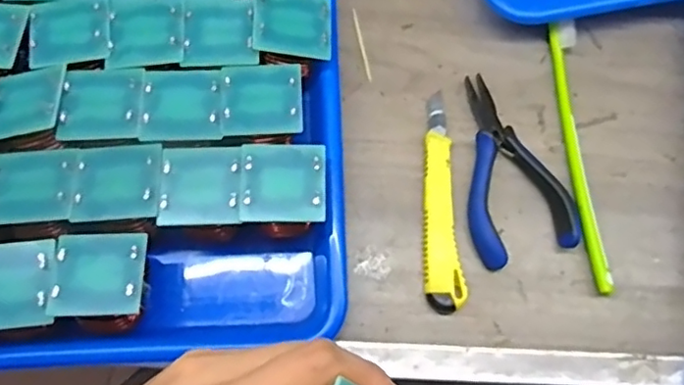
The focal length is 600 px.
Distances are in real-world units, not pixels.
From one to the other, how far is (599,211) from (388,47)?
0.583 feet

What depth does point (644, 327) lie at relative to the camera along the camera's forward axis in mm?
354

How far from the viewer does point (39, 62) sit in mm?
363

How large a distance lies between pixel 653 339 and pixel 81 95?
0.368m

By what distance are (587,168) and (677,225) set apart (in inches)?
2.56

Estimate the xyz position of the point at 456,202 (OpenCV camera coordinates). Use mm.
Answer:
(73, 6, 377)

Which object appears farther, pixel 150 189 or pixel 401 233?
pixel 401 233

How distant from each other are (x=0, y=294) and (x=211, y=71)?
167 mm

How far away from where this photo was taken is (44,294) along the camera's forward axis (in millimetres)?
313

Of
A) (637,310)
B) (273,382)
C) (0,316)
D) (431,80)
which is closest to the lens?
(273,382)

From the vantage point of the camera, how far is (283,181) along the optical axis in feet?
1.092

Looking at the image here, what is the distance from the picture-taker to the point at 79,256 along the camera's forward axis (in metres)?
0.325

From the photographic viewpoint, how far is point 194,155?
34.1 centimetres

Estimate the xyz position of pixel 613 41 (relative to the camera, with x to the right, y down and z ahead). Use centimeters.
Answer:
(19.1, -10.6, 41.6)

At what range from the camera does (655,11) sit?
423mm

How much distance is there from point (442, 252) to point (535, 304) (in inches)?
2.53

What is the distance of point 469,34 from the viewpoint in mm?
419

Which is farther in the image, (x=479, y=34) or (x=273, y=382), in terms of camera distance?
(x=479, y=34)

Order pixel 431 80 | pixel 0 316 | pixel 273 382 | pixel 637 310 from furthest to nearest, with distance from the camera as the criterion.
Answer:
pixel 431 80
pixel 637 310
pixel 0 316
pixel 273 382

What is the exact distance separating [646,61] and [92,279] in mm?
381

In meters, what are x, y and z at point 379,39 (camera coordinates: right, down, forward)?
(0.026, -0.107, 0.417)

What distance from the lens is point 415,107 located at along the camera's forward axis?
40.1 cm
